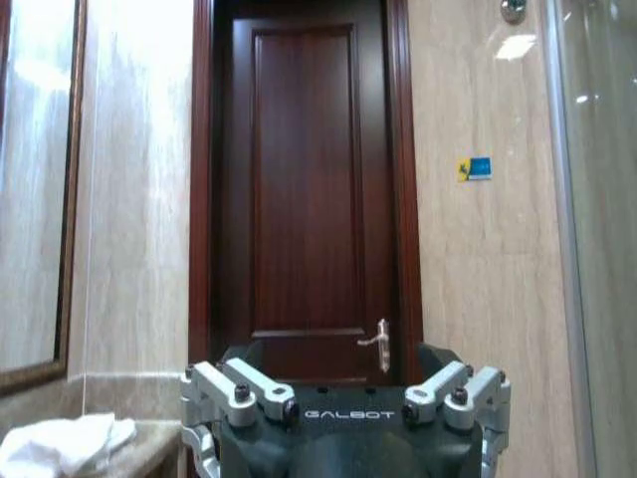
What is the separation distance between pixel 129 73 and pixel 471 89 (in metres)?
1.256

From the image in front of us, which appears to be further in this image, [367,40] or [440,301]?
[367,40]

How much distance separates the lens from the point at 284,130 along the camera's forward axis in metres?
1.270

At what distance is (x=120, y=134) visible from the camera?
3.924 feet

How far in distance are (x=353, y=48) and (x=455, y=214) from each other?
2.046ft

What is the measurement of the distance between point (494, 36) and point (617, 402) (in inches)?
38.54

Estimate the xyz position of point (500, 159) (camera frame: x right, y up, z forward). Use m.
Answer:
(0.625, 0.213, 1.126)

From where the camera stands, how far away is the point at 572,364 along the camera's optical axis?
105.0cm

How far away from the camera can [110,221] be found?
1.172 metres

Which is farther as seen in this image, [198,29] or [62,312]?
[198,29]

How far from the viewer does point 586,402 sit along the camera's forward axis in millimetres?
1030

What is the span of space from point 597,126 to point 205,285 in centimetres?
134.3

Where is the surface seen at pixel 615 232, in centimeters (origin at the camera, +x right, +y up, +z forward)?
(89.4, 1.9, 97.6)

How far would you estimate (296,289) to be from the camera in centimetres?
122.3

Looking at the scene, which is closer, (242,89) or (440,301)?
(440,301)

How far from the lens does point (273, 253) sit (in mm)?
1236

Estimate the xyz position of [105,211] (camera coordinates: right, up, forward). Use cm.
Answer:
(-78.5, 8.0, 117.5)

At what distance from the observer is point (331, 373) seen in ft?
3.924

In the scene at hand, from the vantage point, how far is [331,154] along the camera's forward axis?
1.253 m

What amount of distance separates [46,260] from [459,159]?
151.2cm

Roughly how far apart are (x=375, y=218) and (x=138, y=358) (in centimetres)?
92.9
